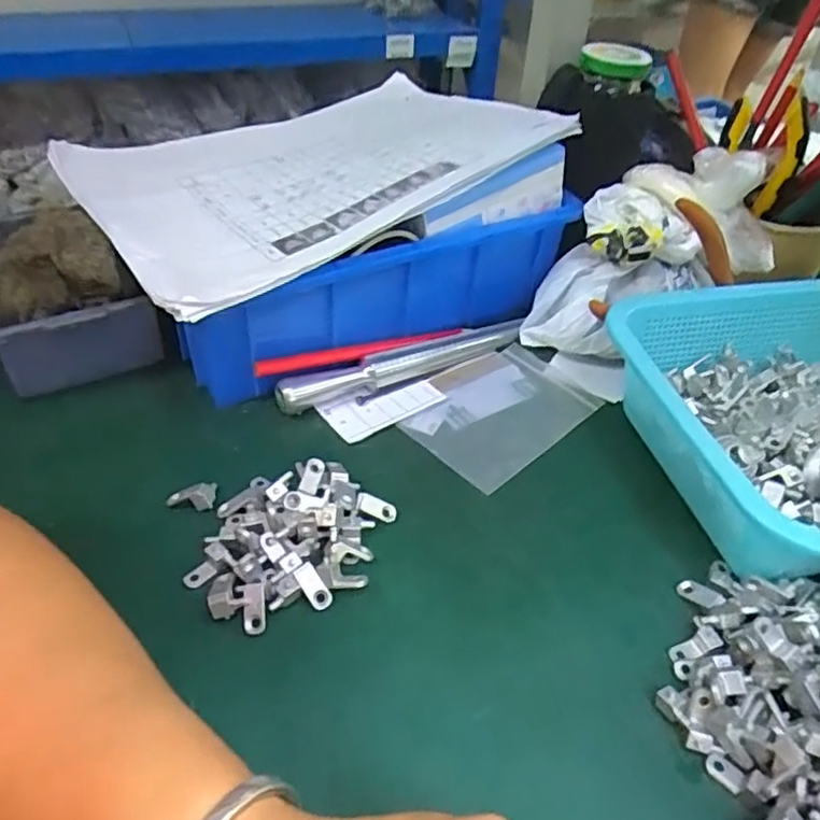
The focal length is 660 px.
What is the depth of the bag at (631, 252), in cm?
44.9
